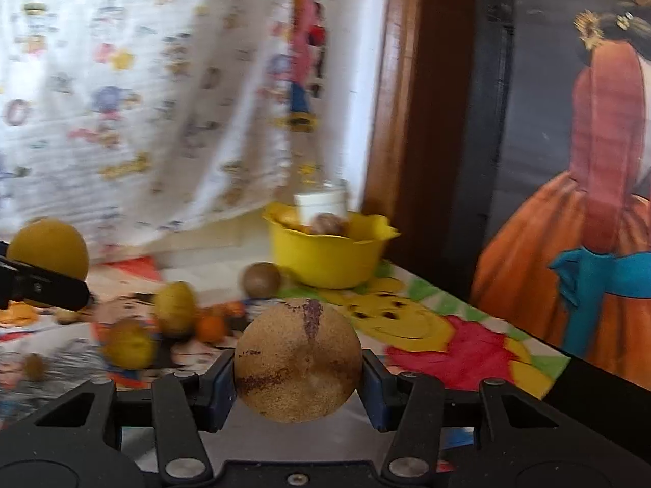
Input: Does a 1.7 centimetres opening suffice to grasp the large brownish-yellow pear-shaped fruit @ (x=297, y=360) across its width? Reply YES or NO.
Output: NO
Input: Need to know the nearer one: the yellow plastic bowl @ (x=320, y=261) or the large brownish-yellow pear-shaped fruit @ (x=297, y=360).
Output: The large brownish-yellow pear-shaped fruit is closest.
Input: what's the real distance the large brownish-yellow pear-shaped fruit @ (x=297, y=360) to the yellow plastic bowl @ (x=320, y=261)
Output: Somewhere around 43.5 centimetres.
